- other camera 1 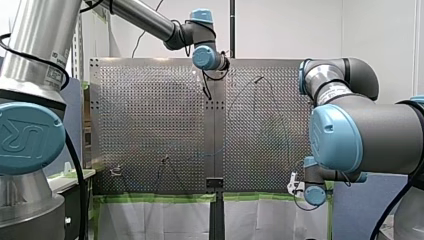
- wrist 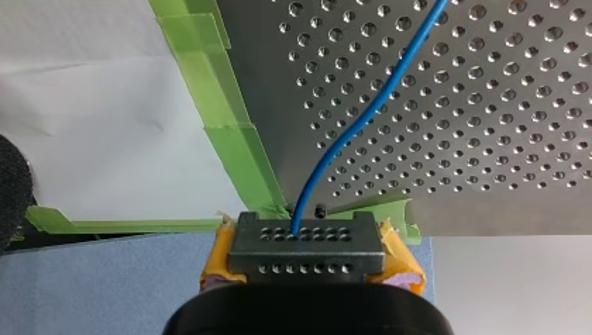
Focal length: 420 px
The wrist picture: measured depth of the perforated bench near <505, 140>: 31 cm
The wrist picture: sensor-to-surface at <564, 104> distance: 27 cm
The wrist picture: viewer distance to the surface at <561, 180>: 32 cm
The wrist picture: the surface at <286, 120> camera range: 32 cm
